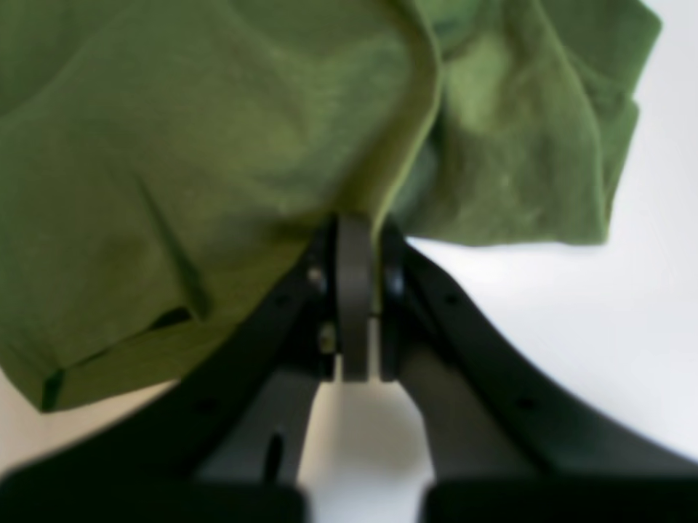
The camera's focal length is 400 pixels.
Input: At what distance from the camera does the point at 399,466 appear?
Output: approximately 13.9cm
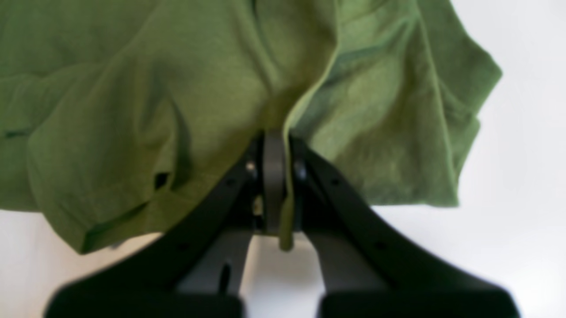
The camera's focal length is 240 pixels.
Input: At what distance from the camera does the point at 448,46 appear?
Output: approximately 11.7cm
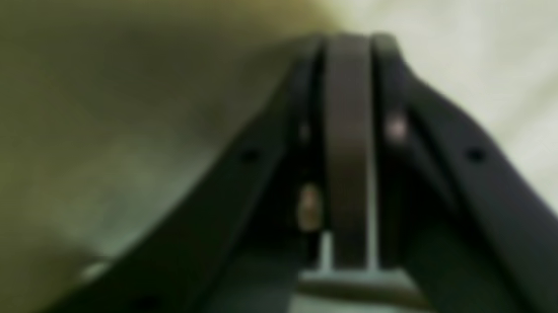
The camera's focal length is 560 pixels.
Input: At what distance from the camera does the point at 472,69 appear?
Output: approximately 14.4cm
